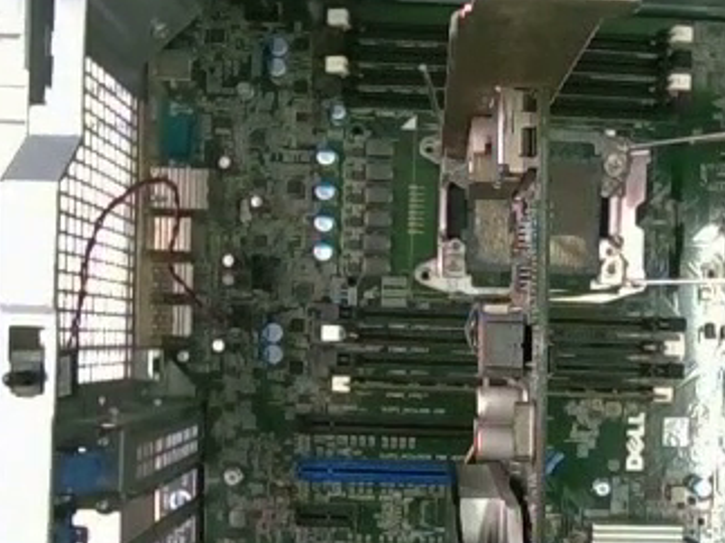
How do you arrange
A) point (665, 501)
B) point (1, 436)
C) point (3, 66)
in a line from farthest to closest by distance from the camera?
point (3, 66) > point (665, 501) > point (1, 436)

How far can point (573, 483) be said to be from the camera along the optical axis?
0.381 metres

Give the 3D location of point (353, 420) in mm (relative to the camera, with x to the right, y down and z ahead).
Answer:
(-4, 66, 389)

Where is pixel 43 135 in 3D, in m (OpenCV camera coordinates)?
(-0.091, -0.038, 0.270)

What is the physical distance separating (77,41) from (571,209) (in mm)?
213

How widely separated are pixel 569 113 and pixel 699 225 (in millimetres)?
77

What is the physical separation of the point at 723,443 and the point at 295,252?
21.0 centimetres

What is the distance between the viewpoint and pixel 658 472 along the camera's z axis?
379mm

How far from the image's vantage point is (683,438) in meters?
0.379

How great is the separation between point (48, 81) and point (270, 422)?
0.177m

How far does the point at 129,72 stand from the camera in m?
0.349

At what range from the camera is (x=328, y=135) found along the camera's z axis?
0.401 m

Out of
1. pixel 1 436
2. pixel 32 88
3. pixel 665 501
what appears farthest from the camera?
pixel 665 501

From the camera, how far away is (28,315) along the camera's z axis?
0.826 feet

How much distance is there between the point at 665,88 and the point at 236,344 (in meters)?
0.218

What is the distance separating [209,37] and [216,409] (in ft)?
0.537

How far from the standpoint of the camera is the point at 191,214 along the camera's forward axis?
1.232 feet

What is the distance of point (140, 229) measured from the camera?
1.210 feet

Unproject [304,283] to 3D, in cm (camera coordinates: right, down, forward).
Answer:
(-2.5, 0.6, 39.6)

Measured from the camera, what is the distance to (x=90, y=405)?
30.7cm

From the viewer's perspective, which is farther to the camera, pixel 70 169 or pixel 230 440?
pixel 230 440

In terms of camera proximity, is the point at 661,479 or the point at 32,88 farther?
the point at 661,479

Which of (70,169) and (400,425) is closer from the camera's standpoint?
(70,169)
